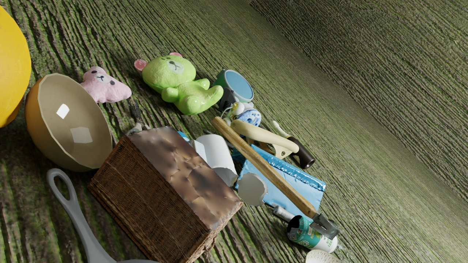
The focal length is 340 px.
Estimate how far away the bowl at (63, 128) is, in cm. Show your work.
Edge pixels: (34, 85), (101, 165)
Real size across the line of sight ≈ 15.5 cm
Size in the image = sqrt((101 - 34)^2 + (165 - 85)^2) = 104 px
Depth = focal length * real size / size in the image = 340 * 15.5 / 104 = 50.7 cm
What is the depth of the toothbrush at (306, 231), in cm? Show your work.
Edge pixels: (274, 214), (342, 247)
Real size across the line of sight ≈ 16.7 cm
Size in the image = sqrt((342 - 274)^2 + (247 - 214)^2) = 76 px
Depth = focal length * real size / size in the image = 340 * 16.7 / 76 = 74.7 cm
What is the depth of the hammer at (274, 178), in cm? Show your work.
Edge pixels: (211, 121), (335, 236)
Real size across the line of sight ≈ 33.3 cm
Size in the image = sqrt((335 - 211)^2 + (236 - 121)^2) = 169 px
Depth = focal length * real size / size in the image = 340 * 33.3 / 169 = 67.0 cm
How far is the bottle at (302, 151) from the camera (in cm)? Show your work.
Edge pixels: (273, 120), (310, 166)
Real size across the line of sight ≈ 18.2 cm
Size in the image = sqrt((310 - 273)^2 + (166 - 120)^2) = 59 px
Depth = focal length * real size / size in the image = 340 * 18.2 / 59 = 104.9 cm
